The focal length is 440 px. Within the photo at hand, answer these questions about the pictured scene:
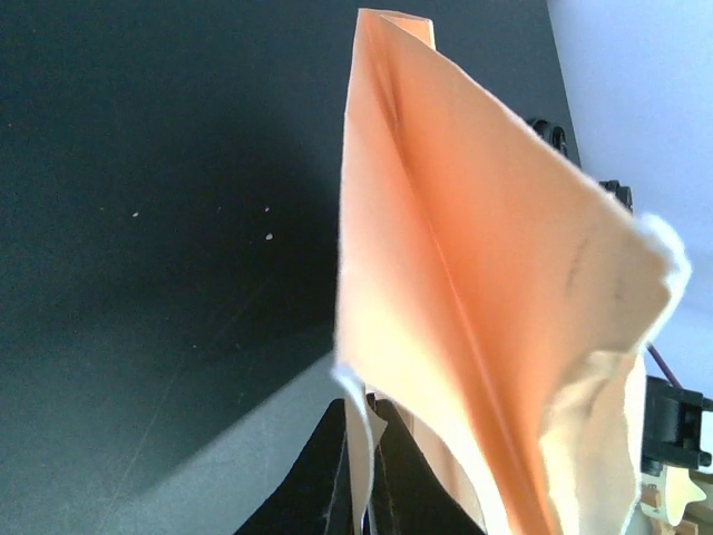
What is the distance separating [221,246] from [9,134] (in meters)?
0.11

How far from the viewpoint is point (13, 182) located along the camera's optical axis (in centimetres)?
19.4

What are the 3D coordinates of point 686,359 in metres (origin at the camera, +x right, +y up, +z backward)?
(0.520, -0.140, -0.683)

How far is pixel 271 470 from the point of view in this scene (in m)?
0.28

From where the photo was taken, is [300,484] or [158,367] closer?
[300,484]

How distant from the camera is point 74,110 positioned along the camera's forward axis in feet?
0.69

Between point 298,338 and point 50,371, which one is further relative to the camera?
point 298,338

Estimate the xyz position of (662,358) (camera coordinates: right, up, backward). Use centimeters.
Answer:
(49.8, -14.3, -70.7)

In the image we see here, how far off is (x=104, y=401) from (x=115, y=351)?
0.082 feet

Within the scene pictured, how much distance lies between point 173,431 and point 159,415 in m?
0.01

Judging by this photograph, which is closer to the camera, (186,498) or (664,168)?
(186,498)

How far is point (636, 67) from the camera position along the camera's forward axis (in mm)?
567

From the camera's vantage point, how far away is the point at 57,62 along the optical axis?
205 millimetres

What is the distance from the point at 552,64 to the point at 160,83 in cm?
50.6

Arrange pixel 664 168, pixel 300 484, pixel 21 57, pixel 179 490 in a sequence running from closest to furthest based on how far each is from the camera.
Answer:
pixel 300 484
pixel 21 57
pixel 179 490
pixel 664 168

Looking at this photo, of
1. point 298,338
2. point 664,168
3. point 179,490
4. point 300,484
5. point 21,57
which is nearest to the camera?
point 300,484

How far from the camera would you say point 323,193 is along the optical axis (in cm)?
30.9

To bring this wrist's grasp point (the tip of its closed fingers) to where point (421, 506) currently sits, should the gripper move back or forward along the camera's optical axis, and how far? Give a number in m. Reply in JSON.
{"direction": "back", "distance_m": 0.040}

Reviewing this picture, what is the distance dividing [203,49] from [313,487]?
0.26m

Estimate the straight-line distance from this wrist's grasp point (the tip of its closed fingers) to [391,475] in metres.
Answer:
0.03

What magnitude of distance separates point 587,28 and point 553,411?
636 mm

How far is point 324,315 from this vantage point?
0.31 metres

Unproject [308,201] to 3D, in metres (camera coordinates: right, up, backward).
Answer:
(-0.034, 0.048, -0.300)

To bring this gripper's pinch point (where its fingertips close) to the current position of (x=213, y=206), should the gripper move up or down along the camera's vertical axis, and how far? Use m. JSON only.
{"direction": "up", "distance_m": 0.070}

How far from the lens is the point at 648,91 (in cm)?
56.9

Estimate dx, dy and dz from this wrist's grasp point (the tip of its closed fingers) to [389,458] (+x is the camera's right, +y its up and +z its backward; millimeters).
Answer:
(4, 4, 29)

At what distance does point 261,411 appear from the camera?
0.900 ft
